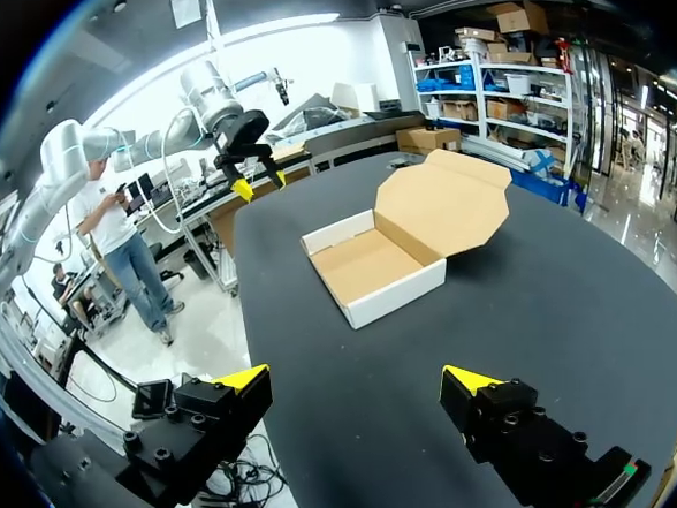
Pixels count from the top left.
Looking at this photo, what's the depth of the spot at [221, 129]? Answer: 38 centimeters from the camera.
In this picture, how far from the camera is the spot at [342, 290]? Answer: Looks like 35 centimeters.
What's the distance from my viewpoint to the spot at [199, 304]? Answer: Close to 174 centimeters.
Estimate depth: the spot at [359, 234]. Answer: 46 centimeters from the camera.
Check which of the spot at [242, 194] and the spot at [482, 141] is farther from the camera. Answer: The spot at [482, 141] is further away.
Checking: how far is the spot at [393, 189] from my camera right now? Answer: 44 centimeters, roughly.
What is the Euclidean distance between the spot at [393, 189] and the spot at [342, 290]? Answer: roughly 22 centimeters
